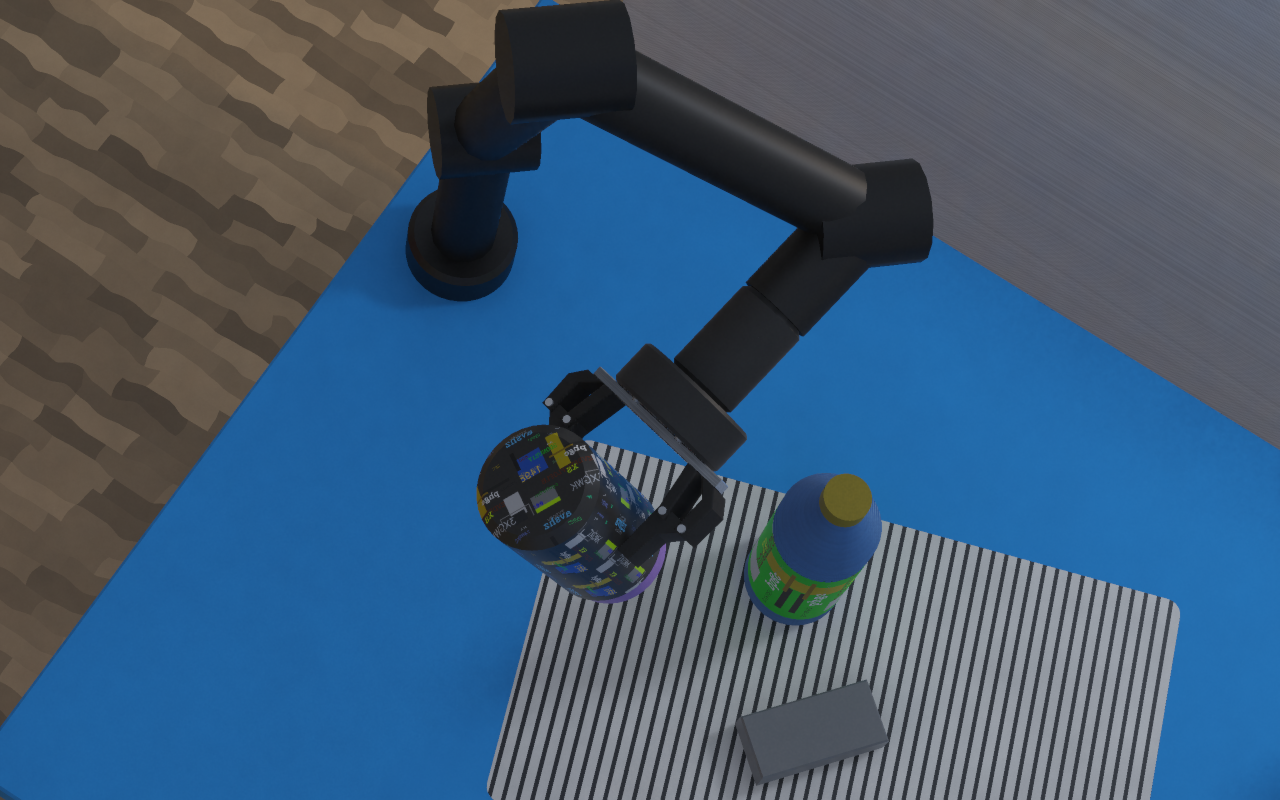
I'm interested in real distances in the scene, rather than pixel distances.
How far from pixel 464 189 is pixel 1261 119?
0.616 metres

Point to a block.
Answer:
(811,732)

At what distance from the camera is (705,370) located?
1396 millimetres

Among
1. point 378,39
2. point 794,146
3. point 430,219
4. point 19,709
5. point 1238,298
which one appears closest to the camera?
point 794,146

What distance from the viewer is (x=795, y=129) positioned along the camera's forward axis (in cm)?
226.3

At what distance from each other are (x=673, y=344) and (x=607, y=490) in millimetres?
429

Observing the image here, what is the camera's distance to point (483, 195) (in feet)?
5.393

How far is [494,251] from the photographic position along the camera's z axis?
174.7cm

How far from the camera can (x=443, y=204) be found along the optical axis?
1679 millimetres

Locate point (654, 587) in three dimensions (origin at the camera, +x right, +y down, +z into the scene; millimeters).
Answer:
(10, 123, 1717)

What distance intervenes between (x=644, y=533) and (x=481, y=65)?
156.6 cm

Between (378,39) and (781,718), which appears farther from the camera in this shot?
(378,39)

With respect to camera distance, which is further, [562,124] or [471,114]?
[562,124]

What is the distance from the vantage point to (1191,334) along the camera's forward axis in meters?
2.182

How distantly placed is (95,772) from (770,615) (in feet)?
1.454

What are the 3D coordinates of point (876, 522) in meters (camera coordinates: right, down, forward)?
(0.146, 0.076, 1.618)

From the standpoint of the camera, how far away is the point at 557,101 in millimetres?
1286

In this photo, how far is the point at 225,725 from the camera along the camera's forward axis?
164.5cm
